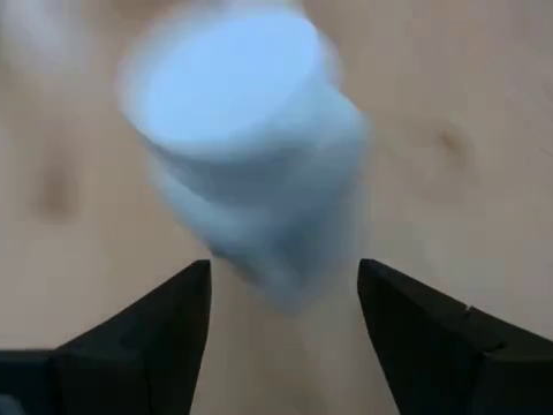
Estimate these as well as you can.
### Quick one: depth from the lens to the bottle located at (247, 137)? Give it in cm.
6.9cm or so.

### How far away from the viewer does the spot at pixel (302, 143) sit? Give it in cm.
7.8cm, roughly.

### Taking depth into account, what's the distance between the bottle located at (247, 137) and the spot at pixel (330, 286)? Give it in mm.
approx 79mm

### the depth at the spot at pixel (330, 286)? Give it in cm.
I'd estimate 13.3cm.

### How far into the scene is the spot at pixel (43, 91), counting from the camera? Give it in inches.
That's 8.8in.

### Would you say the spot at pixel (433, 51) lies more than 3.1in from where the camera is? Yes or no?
yes

